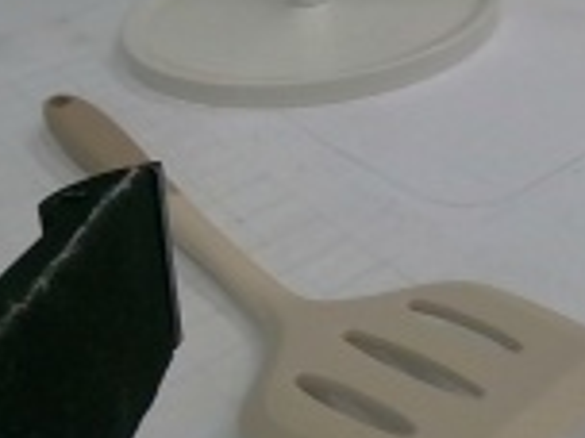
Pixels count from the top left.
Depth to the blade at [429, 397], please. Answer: around 18.7 centimetres
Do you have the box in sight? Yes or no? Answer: no
